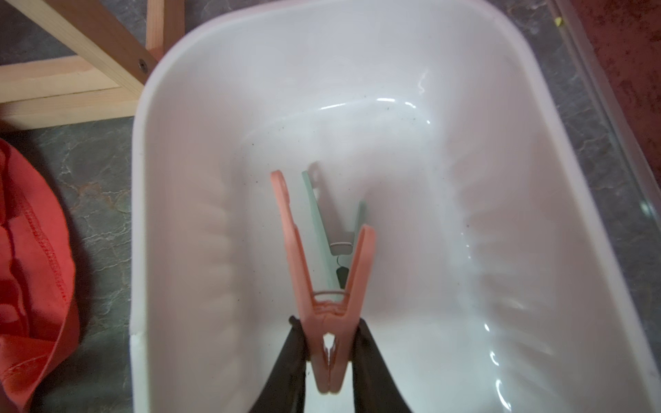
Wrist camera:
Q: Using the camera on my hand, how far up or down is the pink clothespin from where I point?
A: 16 mm up
